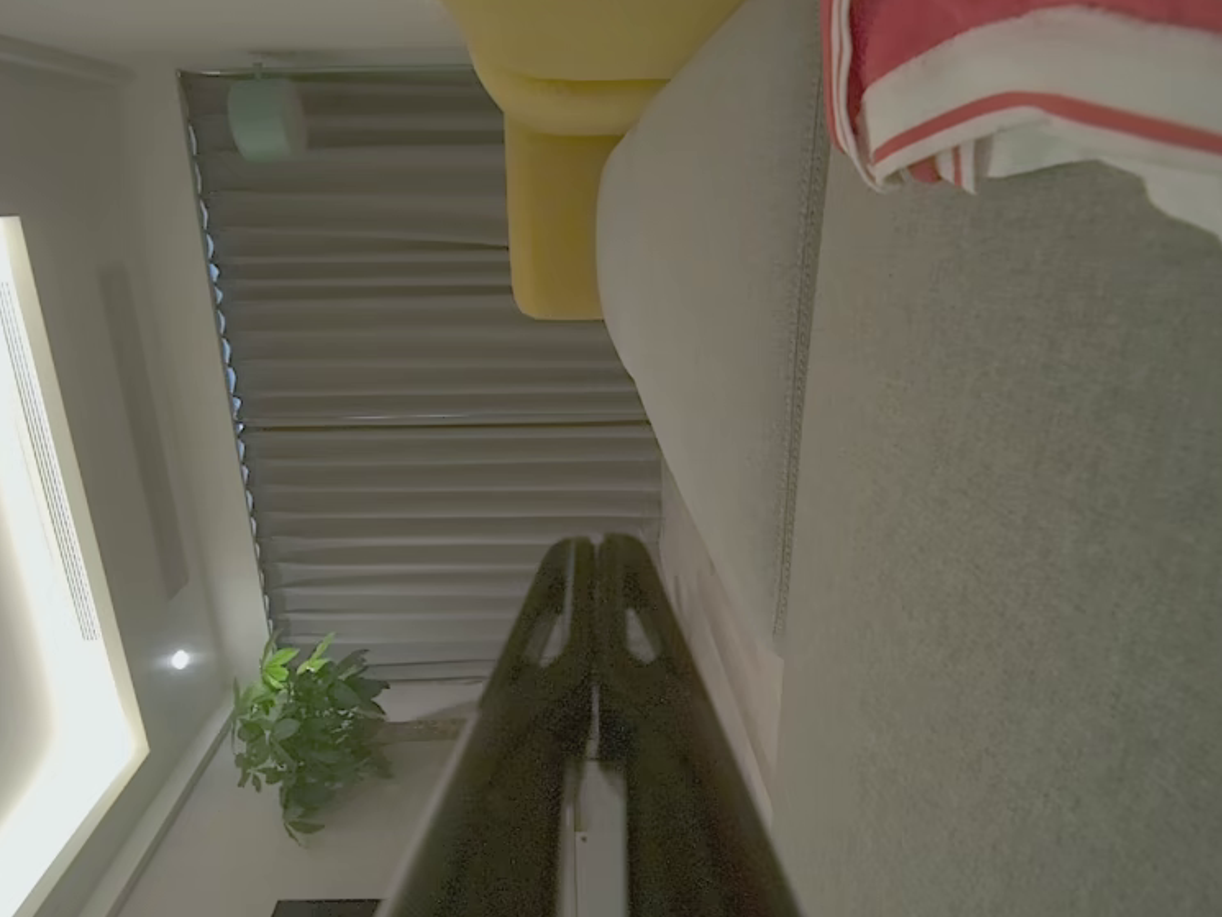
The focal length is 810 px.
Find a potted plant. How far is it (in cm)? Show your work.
Pixel: (305, 729)
Endpoints: (241, 778), (371, 678)
Apparent span = sqrt((371 - 241)^2 + (778 - 678)^2) = 164 px
Actual span: about 72.5 cm
Distance from the camera = focal length * actual span / apparent span = 810 * 72.5 / 164 = 358.1 cm
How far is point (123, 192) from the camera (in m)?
3.358
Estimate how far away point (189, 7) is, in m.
2.176
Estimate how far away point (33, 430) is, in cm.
287.4
